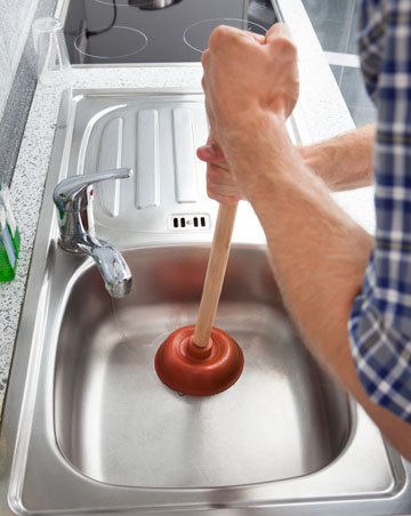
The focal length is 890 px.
Okay, and how long is the drinking glass (m)? Tell me briefly.
Answer:
Estimated 0.12 m.
Find the true width of the sink basin at x=172, y=422. Measure in m. Answer in a sentence.
Answer:
It's about 0.34 m across.
open gripper how much for the wooden plunger handle at x=215, y=273 (m)? Tell me briefly.
Answer:
0.02 m
How far would I have to move to get from the drinking glass at x=50, y=53 to the wooden plunger handle at x=215, y=273 in a straight line (m)? Tell me briefly.
Answer:
0.66 m or so.
Estimate the actual length of the stove burner ring at x=210, y=25. Measure in m. Tell me briefly.
Answer:
Best guess, 0.16 m.
